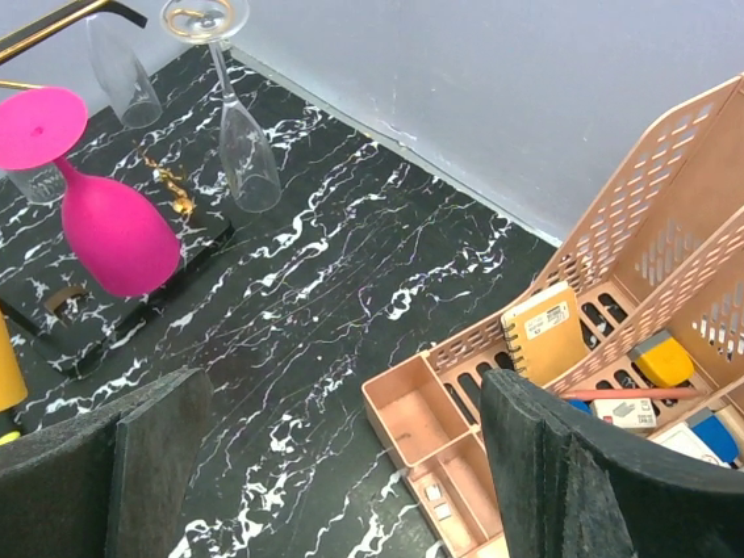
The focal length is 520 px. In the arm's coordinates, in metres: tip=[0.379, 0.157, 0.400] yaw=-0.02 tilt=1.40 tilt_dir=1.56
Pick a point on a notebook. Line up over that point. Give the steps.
Notebook: at (543, 334)
Going straight down, the gripper lands at: (380, 542)
Gap right in the image ≈ 0.165 m
Gap up in the image ≈ 0.174 m
Image right, in the arm's axes = (cos(yaw), sin(yaw)) = (cos(-0.02), sin(-0.02)) = (1.000, -0.020)
Image up, in the arm's axes = (-sin(yaw), cos(yaw)) = (0.020, 1.000)
Move = gap right · image right + gap up · image up = 0.165 · (1.000, -0.020) + 0.174 · (0.020, 1.000) = (0.168, 0.171) m
Goal = tip + move = (0.379, 0.157) + (0.168, 0.171) = (0.547, 0.328) m
Length of the move = √(0.168² + 0.171²) = 0.240 m
Lined up already (within 0.02 m)? 0.240 ≥ 0.02, so no
